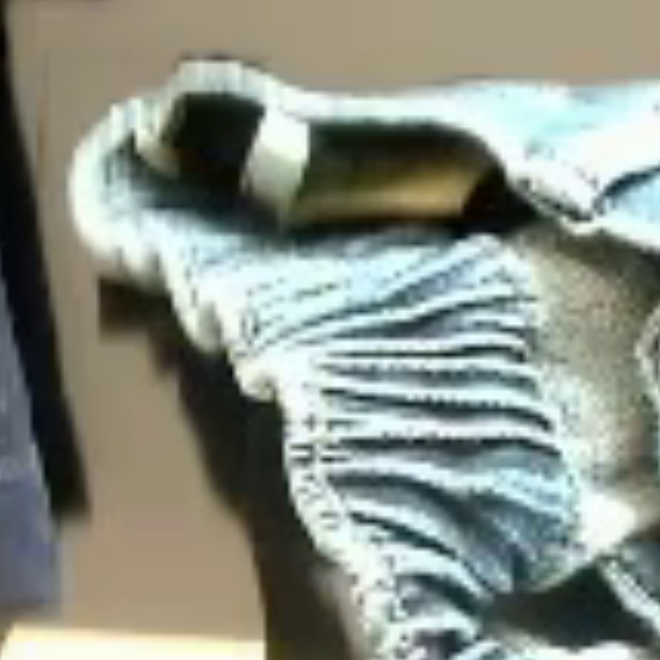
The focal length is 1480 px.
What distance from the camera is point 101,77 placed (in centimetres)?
39.0

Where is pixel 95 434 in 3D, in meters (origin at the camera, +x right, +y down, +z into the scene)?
(-0.060, 0.027, 0.383)

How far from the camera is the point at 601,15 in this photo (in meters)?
0.40

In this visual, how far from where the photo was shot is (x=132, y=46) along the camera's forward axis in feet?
1.28

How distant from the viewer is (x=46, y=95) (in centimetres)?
39.0

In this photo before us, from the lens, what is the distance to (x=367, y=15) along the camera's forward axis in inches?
15.44

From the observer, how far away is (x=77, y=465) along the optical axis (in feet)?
1.26

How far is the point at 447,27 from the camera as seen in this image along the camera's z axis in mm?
393

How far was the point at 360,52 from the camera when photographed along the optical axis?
15.48 inches

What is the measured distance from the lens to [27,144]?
0.39 metres
